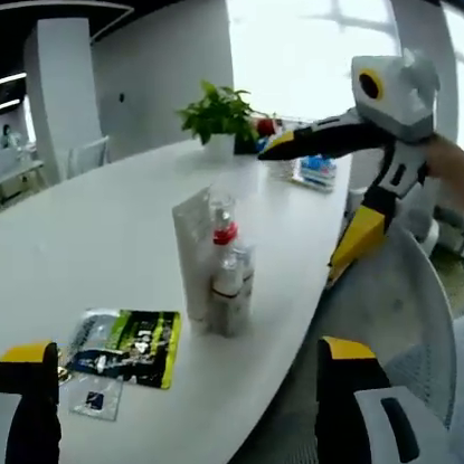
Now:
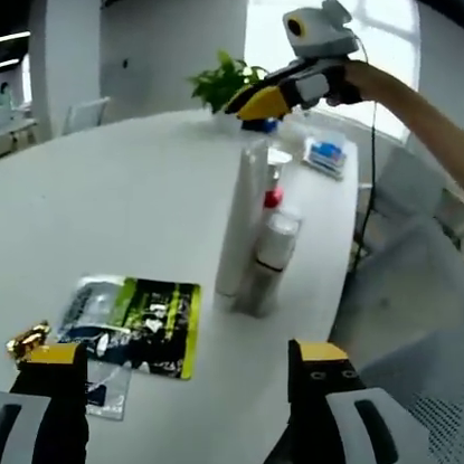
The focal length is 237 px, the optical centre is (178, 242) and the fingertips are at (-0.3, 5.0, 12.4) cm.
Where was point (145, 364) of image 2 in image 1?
[134, 377]
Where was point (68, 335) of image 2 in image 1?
[75, 358]
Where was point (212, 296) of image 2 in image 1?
[189, 321]
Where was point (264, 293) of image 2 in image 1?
[227, 317]
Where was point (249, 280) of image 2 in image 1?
[212, 306]
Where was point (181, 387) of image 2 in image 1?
[162, 395]
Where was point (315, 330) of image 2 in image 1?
[284, 347]
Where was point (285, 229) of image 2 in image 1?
[231, 263]
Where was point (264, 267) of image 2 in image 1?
[220, 296]
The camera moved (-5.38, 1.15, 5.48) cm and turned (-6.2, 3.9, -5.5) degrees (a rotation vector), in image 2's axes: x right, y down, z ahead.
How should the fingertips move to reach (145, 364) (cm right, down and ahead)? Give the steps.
Match in image 1: (134, 377)
Lens distortion: too large to triangulate
Depth by eye ≈ 20.6 cm
Right of the camera ≈ -3.2 cm
Down from the camera ≈ 11.8 cm
From the fingertips = (right, down, depth) - fingertips = (-3.2, 11.8, 20.6) - (-0.3, 5.0, 12.4) = (-2.9, 6.8, 8.2) cm
Would closing now pinch that exact spot? no
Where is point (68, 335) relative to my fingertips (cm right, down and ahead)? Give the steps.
Match in image 1: (75, 358)
Lens distortion: too large to triangulate
Depth by eye ≈ 22.6 cm
Right of the camera ≈ -12.1 cm
Down from the camera ≈ 10.3 cm
From the fingertips = (right, down, depth) - fingertips = (-12.1, 10.3, 22.6) - (-0.3, 5.0, 12.4) = (-11.8, 5.3, 10.2) cm
Would closing now pinch that exact spot? no
